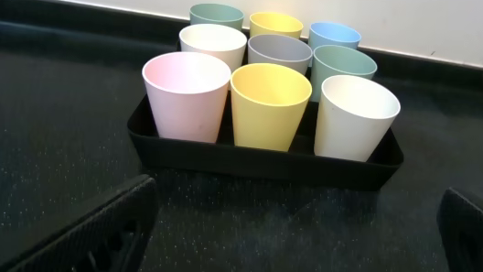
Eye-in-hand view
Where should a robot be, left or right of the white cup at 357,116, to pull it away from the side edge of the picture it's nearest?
left

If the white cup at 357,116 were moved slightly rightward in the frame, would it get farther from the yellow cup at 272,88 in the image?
yes

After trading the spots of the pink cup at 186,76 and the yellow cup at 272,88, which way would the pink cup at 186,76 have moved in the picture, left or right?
right

